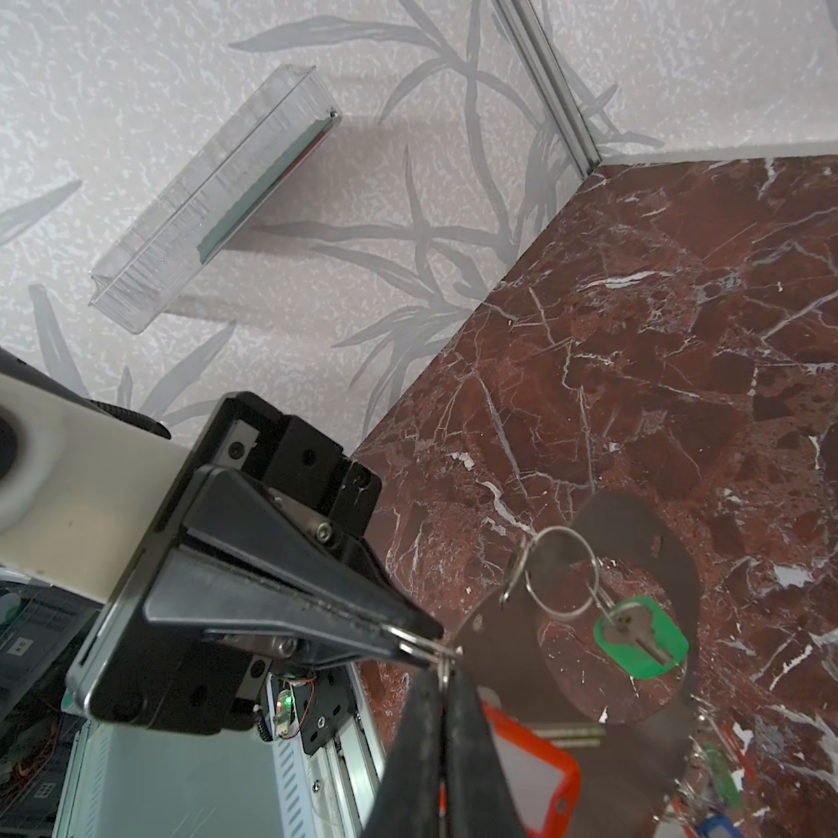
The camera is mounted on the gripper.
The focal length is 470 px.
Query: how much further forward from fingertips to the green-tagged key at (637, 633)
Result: Looks like 18 cm.
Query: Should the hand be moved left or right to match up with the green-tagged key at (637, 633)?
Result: Right.
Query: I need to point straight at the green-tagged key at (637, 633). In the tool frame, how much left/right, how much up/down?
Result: The gripper should go 15 cm to the right and 20 cm down.
